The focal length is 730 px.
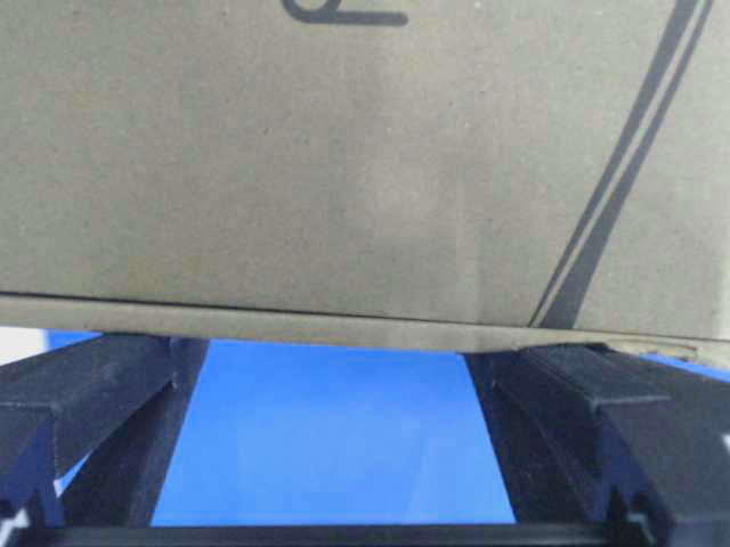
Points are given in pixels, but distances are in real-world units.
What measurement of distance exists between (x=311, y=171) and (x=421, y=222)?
1.9 cm

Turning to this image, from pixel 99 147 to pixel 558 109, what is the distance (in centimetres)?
7.0

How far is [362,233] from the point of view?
0.378 feet

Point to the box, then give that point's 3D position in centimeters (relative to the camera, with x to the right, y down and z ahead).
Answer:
(343, 171), at (-0.1, -1.5, 11.2)

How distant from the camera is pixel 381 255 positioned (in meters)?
0.116

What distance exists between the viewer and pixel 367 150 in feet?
0.365

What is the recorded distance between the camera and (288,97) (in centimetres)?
10.8

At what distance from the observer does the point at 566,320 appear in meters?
0.121

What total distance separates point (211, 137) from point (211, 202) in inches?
0.40

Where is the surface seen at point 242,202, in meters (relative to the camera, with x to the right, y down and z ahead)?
(-0.017, -0.010, 0.113)

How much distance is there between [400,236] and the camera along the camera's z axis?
11.6cm

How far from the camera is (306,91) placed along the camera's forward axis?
0.355 ft

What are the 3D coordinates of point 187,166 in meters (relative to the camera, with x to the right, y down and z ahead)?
(-0.025, -0.016, 0.111)

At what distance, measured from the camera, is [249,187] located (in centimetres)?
11.3
